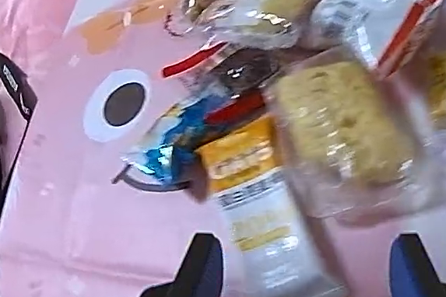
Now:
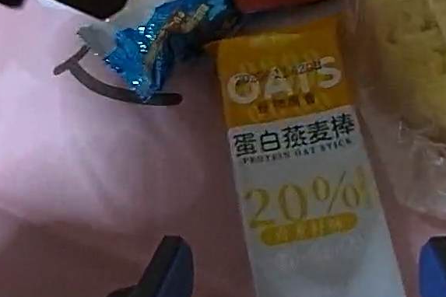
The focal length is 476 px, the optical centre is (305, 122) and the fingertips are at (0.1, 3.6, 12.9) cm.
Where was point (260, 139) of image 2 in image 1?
[232, 196]
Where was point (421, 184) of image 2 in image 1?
[318, 202]
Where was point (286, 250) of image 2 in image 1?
[254, 252]
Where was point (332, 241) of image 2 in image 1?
[278, 243]
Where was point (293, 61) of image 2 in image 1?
[245, 149]
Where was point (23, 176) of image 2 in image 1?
[108, 250]
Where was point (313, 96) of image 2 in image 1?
[258, 166]
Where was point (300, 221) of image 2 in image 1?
[259, 235]
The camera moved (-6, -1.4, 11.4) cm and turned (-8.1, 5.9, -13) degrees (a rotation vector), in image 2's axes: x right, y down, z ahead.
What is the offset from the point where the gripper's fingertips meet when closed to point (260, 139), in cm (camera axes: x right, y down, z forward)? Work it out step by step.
Match in image 1: (232, 196)
Lens distortion: small
With the camera's turn undone = (232, 196) rotated by (8.1, -5.9, 13) degrees = (175, 105)
Disparity in x = 175 - 260 = -85 px
Pixels from centre = 175 - 305 = -130 px
Depth = (focal length * move right - pixels from centre * move ahead) / disparity = (476 * (-6) - (-130) * 11.4) / (-85) = (-2856 - (-1482)) / (-85) = -1374 / (-85) = 16.2 cm
Right of the camera = (x - centre x) * depth / focal length = (260 - 305) * 16.2 / 476 = -1.5 cm
Down from the camera = (y - centre y) * depth / focal length = (139 - 122) * 16.2 / 476 = 0.6 cm
From the fingertips = (right, down, depth) - fingertips = (-1.5, 0.6, 16.2) - (0.1, 3.6, 12.9) = (-1.6, -3.0, 3.3) cm
Between the fingers? no
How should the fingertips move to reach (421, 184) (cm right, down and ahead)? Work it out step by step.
Match in image 1: (318, 202)
Lens distortion: small
With the camera's turn undone = (318, 202) rotated by (8.1, -5.9, 13) degrees = (259, 130)
Disparity in x = 259 - 421 = -162 px
Pixels from centre = 259 - 305 = -46 px
Depth = (focal length * move right - pixels from centre * move ahead) / disparity = (476 * (-6) - (-46) * 11.4) / (-162) = (-2856 - (-524.4)) / (-162) = -2331.6 / (-162) = 14.4 cm
Right of the camera = (x - centre x) * depth / focal length = (421 - 305) * 14.4 / 476 = 3.5 cm
Down from the camera = (y - centre y) * depth / focal length = (184 - 122) * 14.4 / 476 = 1.9 cm
From the fingertips = (right, down, depth) - fingertips = (3.5, 1.9, 14.4) - (0.1, 3.6, 12.9) = (3.4, -1.7, 1.5) cm
Between the fingers? no
